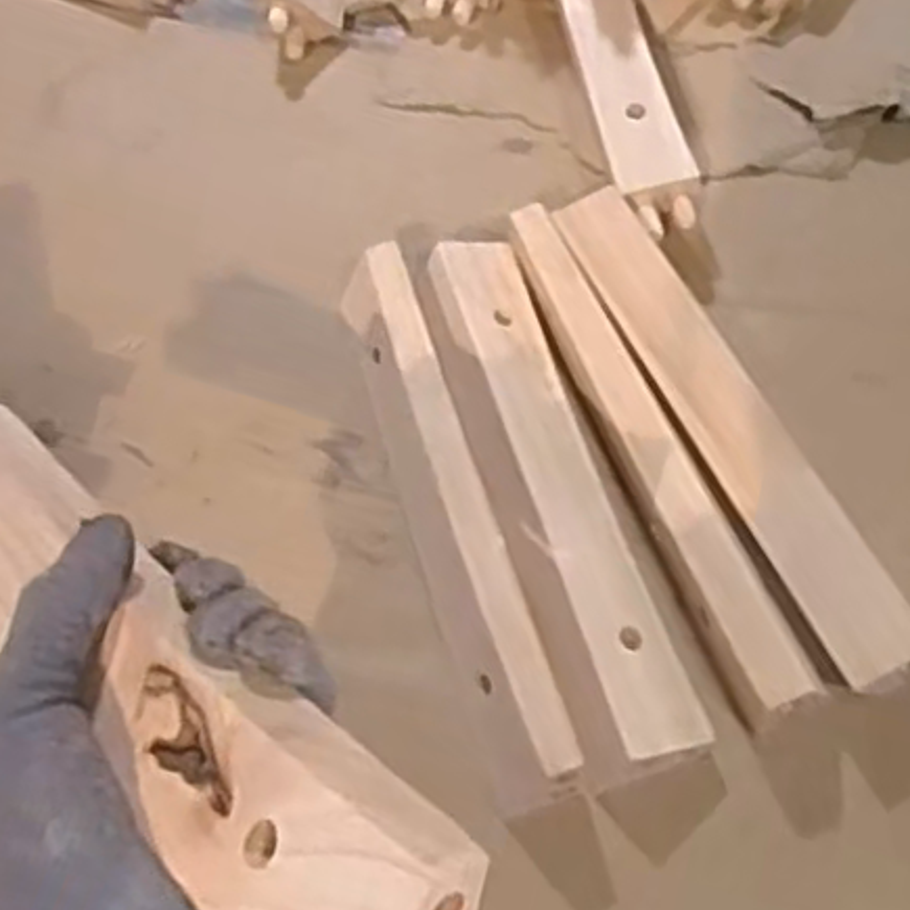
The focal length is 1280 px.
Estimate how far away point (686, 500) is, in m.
0.527
